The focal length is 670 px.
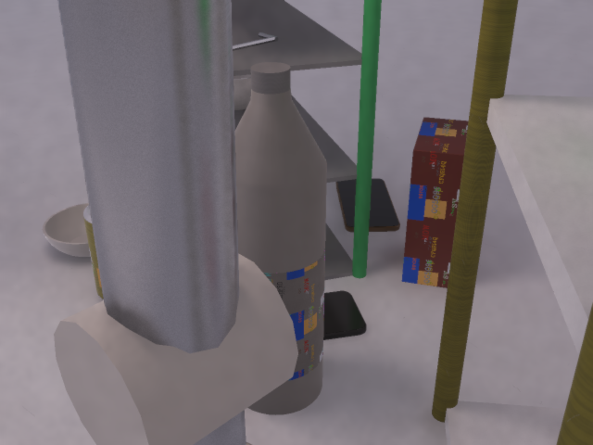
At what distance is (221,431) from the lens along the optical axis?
42.4 cm

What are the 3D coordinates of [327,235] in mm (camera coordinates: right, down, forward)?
(41, 17, 898)

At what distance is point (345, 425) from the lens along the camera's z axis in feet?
1.992

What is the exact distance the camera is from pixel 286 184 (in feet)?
1.665

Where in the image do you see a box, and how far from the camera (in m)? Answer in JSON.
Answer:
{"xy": [434, 200], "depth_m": 0.748}

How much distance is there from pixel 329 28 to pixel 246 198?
5.139 ft

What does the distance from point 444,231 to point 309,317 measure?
251 mm

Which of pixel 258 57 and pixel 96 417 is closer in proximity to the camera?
pixel 96 417

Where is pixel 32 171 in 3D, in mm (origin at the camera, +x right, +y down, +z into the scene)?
(-429, -84, 1095)

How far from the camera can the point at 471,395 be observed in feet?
2.099

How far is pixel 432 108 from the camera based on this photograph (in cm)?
135.8

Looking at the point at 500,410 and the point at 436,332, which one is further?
the point at 436,332

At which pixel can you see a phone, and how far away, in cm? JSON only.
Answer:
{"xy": [379, 207], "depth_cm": 96.1}

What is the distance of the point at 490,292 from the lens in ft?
2.588

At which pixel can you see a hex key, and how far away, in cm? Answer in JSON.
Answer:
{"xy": [258, 42], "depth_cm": 74.5}

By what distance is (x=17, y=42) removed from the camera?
1.842 metres

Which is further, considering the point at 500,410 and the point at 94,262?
the point at 94,262

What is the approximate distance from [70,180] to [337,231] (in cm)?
44.5

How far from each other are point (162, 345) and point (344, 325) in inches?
14.60

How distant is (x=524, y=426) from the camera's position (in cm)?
58.2

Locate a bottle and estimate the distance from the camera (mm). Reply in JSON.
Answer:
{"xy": [284, 222], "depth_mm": 522}
